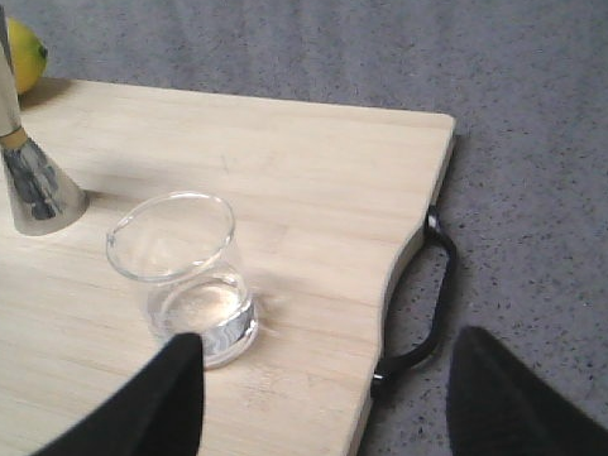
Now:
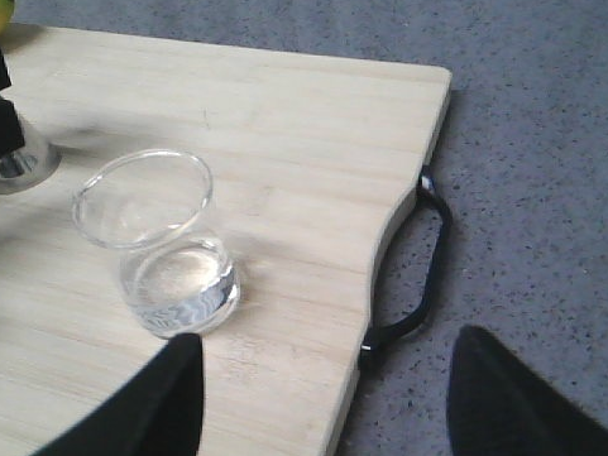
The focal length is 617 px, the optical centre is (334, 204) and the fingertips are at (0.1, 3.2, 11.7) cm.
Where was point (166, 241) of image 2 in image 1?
[190, 276]
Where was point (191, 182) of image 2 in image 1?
[215, 221]
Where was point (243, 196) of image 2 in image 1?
[261, 235]
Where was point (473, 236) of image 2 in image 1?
[478, 272]
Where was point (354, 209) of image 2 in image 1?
[365, 246]
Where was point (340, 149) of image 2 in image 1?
[351, 191]
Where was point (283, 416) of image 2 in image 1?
[300, 440]
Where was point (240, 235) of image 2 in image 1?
[259, 272]
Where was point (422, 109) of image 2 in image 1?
[428, 153]
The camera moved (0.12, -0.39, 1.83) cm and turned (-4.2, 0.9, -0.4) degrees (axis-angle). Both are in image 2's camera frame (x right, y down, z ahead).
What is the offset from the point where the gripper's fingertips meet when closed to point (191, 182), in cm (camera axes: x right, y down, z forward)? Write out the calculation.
Match in image 1: (215, 221)
Lens distortion: small
Corrected for the turn = (215, 221) rotated by (4.2, -0.9, 0.4) degrees = (205, 175)
Shift in x = 205 - 191 = 14 px
Pixels from centre = 205 - 334 = -129 px
Depth = (focal length × move right - pixels from centre × move ahead) / shift = (617 × 0.12 - (-129) × 1.83) / 14 = (74.04 - (-236.07)) / 14 = 310.11 / 14 = 22.2 cm
Right of the camera = (x - centre x) × depth / focal length = (191 - 334) × 22.2 / 617 = -5.1 cm
Down from the camera = (y - centre y) × depth / focal length = (182 - 204) × 22.2 / 617 = -0.8 cm
Offset = (right, down, depth) - fingertips = (-5.1, -0.8, 22.2) - (0.1, 3.2, 11.7) = (-5.2, -4.0, 10.5) cm
Would closing now pinch that exact spot? no
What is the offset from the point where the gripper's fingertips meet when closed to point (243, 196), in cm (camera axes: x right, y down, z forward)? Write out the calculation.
Match in image 1: (261, 235)
Lens distortion: small
Corrected for the turn = (261, 235) rotated by (4.2, -0.9, 0.4) degrees = (251, 189)
Shift in x = 251 - 243 = 8 px, too small to triangulate
Depth by eye ≈ 29.9 cm
Right of the camera = (x - centre x) × depth / focal length = (243 - 334) × 29.9 / 617 = -4.4 cm
Down from the camera = (y - centre y) × depth / focal length = (196 - 204) × 29.9 / 617 = -0.4 cm
Offset = (right, down, depth) - fingertips = (-4.4, -0.4, 29.9) - (0.1, 3.2, 11.7) = (-4.5, -3.6, 18.2) cm
Would closing now pinch that exact spot? no
